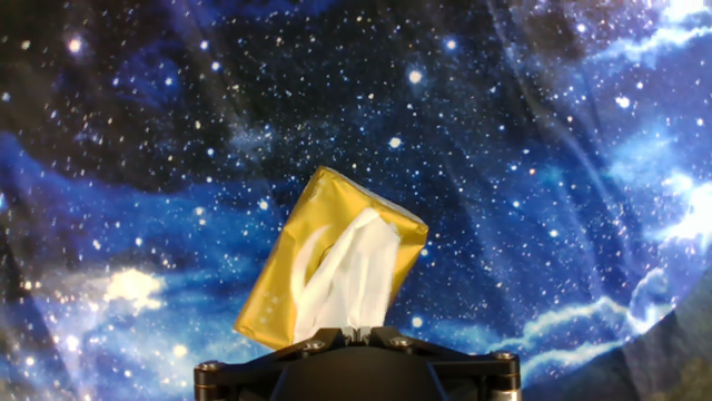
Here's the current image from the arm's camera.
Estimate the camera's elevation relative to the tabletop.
402 mm.
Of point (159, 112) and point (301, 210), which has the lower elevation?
Point (159, 112).
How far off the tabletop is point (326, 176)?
51 mm.
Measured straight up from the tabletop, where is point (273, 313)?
54 mm.
